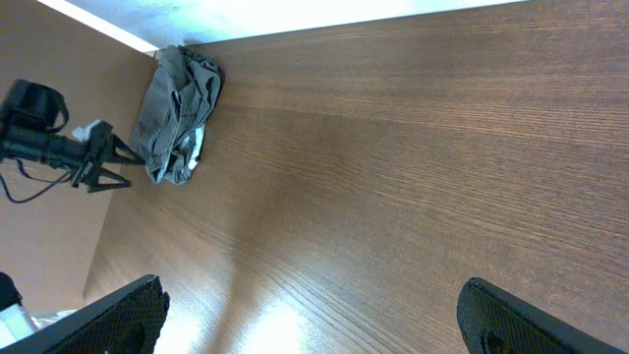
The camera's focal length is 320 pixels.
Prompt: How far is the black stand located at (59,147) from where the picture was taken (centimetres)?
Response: about 53.5 centimetres

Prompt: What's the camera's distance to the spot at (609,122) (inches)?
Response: about 10.8 inches

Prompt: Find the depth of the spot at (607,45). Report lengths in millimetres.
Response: about 287 millimetres

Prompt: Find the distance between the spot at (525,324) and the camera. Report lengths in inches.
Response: about 2.6 inches

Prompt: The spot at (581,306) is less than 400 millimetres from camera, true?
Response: yes

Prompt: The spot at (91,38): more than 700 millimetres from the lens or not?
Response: yes

